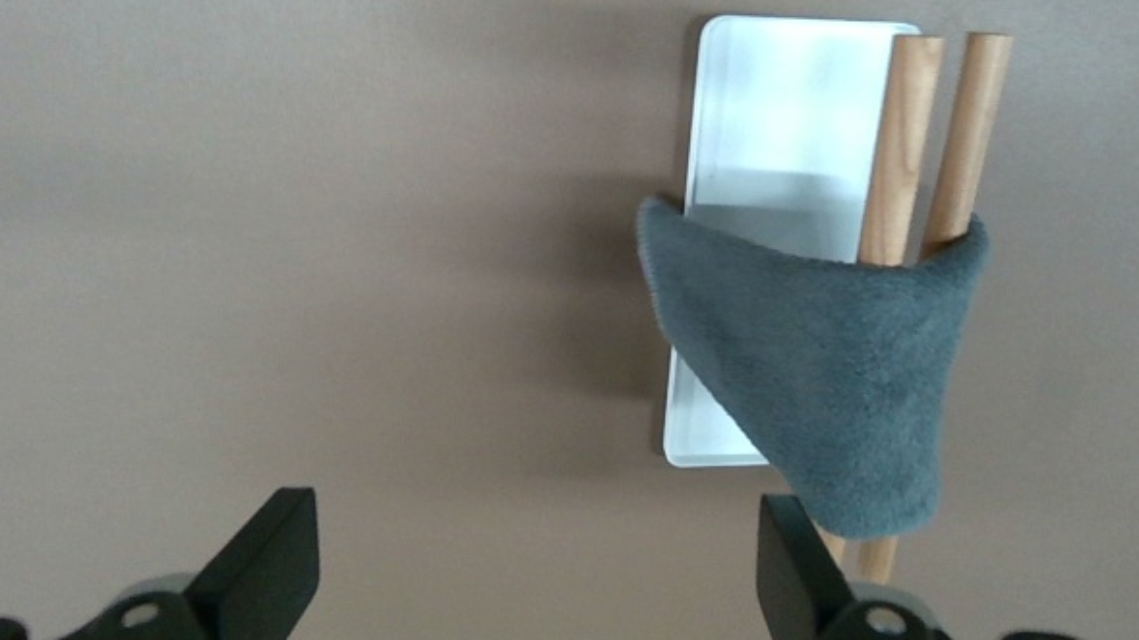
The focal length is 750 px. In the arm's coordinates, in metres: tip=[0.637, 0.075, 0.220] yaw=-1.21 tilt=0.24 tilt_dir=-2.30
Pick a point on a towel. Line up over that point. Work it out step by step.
Towel: pixel (834, 364)
Where the gripper would land: (517, 250)
Gap right in the picture ≈ 0.108 m
Gap up in the picture ≈ -0.010 m
Picture right, in the arm's axes = (cos(yaw), sin(yaw)) = (cos(-1.21), sin(-1.21)) = (0.353, -0.936)
Picture up, in the arm's axes = (-sin(yaw), cos(yaw)) = (0.936, 0.353)
Move = gap right × picture right + gap up × picture up = 0.108 × (0.353, -0.936) + (-0.010) × (0.936, 0.353) = (0.029, -0.105) m
Goal = tip + move = (0.637, 0.075) + (0.029, -0.105) = (0.666, -0.030) m
Length of the move = √(0.029² + (-0.105)²) = 0.109 m
Already lined up (within 0.02 m)? 0.109 ≥ 0.02, so no
